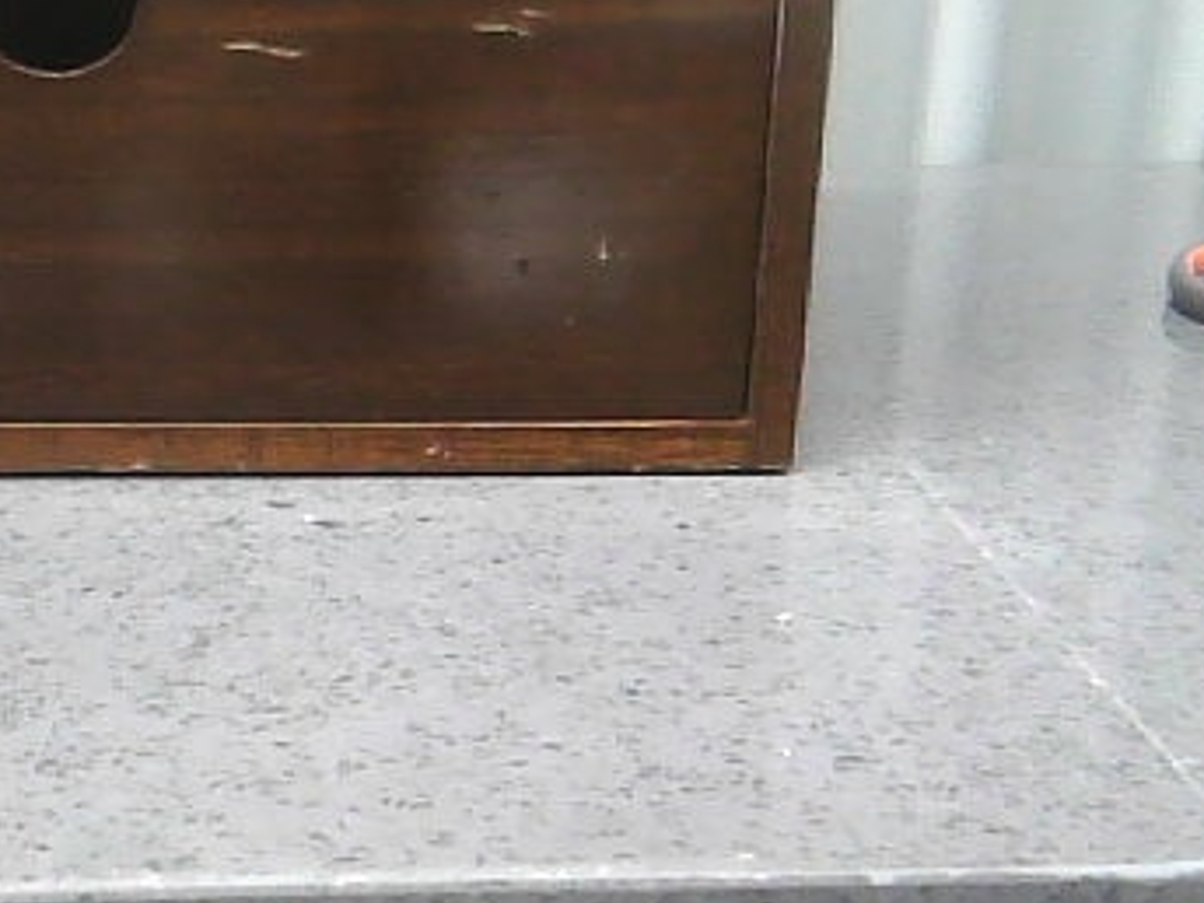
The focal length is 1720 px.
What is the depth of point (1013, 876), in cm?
26.1
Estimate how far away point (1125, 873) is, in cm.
26.2
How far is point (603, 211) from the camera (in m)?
0.396
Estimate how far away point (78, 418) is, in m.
0.415
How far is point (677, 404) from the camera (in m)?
0.412
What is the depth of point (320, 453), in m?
0.419
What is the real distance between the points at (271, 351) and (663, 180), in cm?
9.9
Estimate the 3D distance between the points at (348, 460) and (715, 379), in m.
0.090
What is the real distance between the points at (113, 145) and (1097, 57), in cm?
70.5
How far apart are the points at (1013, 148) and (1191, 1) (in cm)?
12.5
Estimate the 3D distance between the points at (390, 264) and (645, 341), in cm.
6.3
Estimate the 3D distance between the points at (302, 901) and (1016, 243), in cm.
83.5
